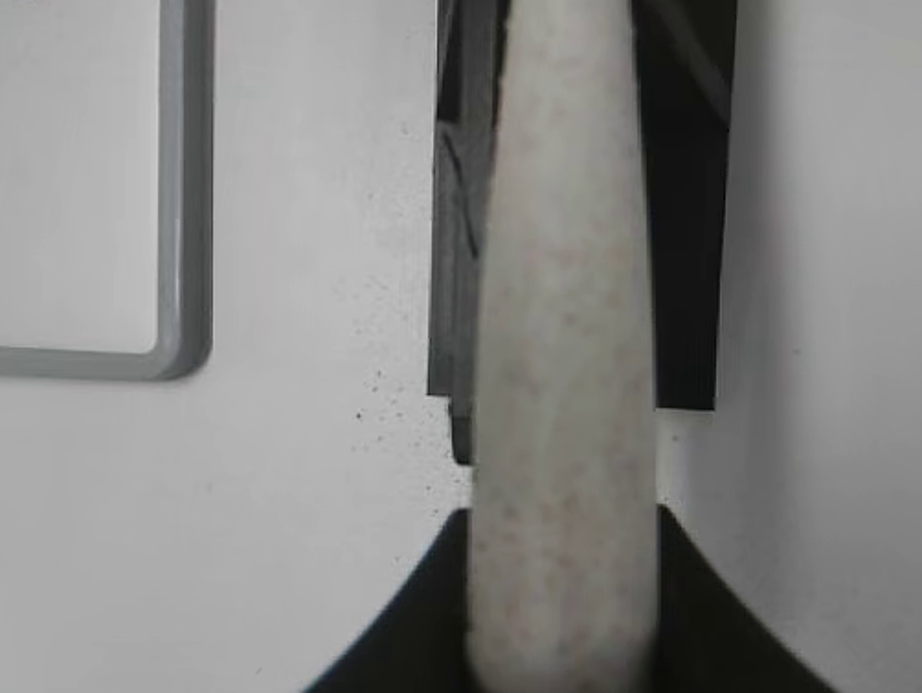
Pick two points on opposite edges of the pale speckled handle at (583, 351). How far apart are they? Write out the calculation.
Actual size ≈ 1.7 cm
Endpoints: (480, 351), (651, 351)
Apparent size = 651 - 480 = 171 px
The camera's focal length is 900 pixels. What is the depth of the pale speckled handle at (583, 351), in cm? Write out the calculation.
Distance = focal length × actual size / apparent size = 900 × 1.7 / 171 = 8.9 cm
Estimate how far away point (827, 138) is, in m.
0.239
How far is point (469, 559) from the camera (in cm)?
9.1
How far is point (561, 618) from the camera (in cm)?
8.2
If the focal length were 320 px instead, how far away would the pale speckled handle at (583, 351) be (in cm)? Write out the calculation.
Distance = focal length × actual size / apparent size = 320 × 1.7 / 171 = 3.2 cm
